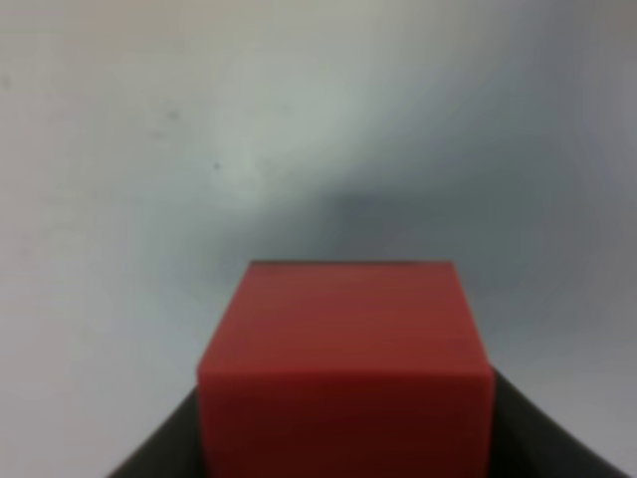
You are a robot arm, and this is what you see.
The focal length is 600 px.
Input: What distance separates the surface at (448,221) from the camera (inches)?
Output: 6.4
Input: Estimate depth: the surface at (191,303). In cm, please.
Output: 17.6
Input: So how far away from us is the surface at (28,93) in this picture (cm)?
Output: 16.9
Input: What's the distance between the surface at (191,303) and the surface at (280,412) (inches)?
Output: 3.5
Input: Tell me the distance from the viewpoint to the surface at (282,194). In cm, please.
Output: 16.6
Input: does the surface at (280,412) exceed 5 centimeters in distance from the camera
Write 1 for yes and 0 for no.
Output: 1
